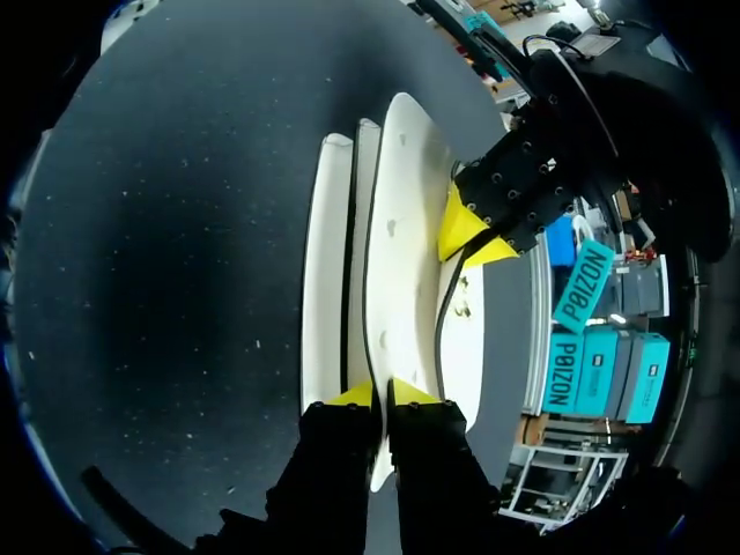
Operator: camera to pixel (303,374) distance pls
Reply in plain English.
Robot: From where the picture was taken, pixel (303,374) is about 11.7 cm away.
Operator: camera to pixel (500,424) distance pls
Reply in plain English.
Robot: From where the picture was taken, pixel (500,424) is about 34.6 cm away.
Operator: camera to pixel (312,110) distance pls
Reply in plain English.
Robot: From where the picture was taken, pixel (312,110) is about 12.4 cm away.
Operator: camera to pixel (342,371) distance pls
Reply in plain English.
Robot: From where the picture was taken, pixel (342,371) is about 12.4 cm away.
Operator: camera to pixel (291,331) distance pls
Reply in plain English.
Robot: From where the picture was taken, pixel (291,331) is about 11.6 cm away.
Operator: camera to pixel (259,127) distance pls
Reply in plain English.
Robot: From where the picture was taken, pixel (259,127) is about 10.1 cm away.
